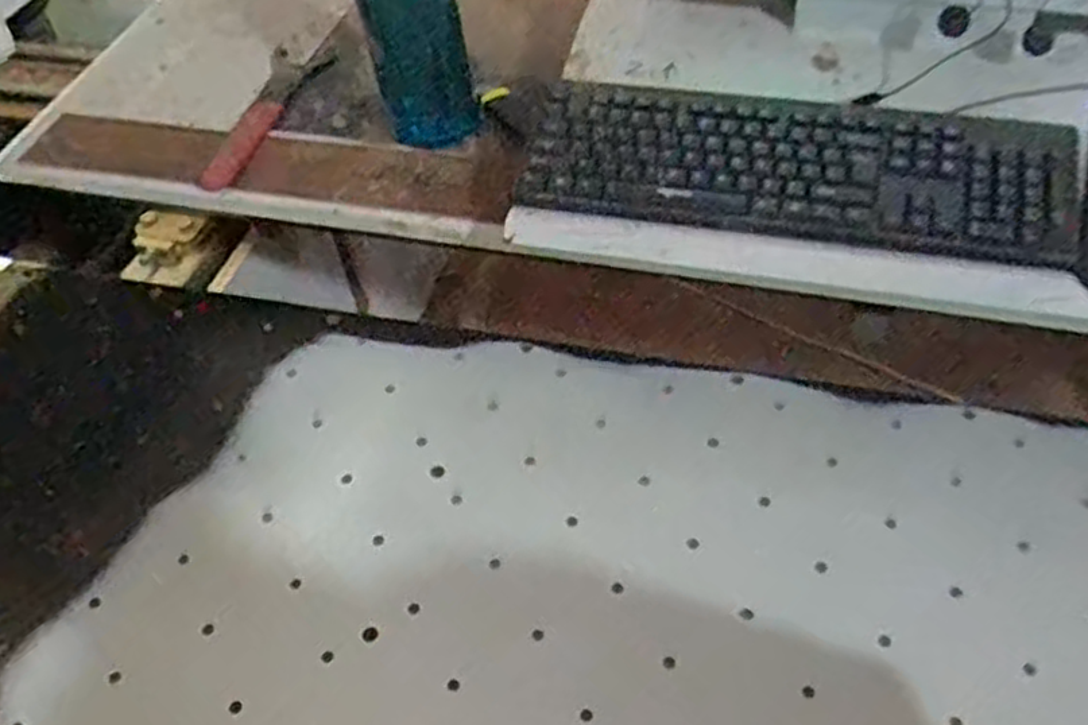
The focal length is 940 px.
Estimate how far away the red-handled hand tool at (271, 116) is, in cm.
93.6
